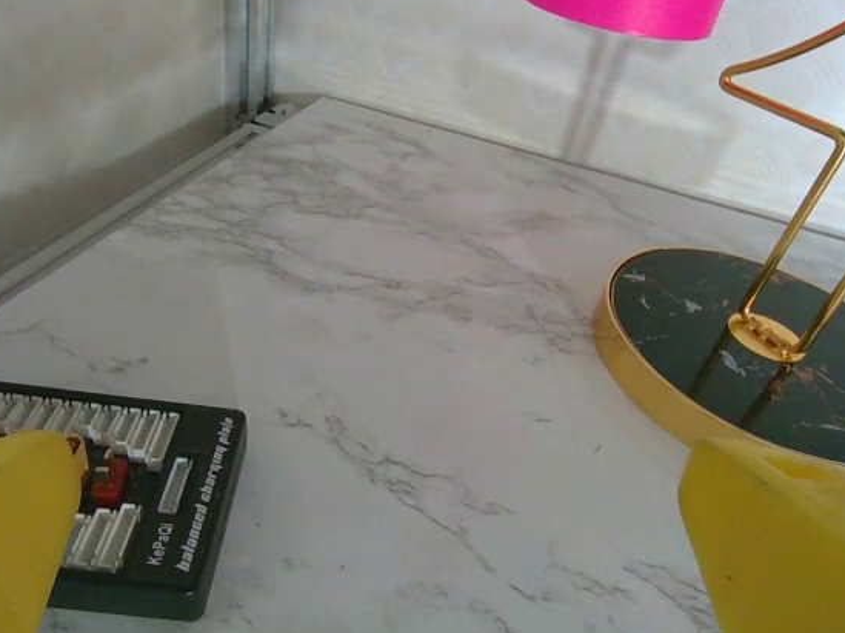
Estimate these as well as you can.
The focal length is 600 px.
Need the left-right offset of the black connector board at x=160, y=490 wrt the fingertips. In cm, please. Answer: 6.9 left
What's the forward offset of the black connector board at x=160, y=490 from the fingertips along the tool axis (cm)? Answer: 6.3
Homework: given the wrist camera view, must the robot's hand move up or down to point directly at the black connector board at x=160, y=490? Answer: down
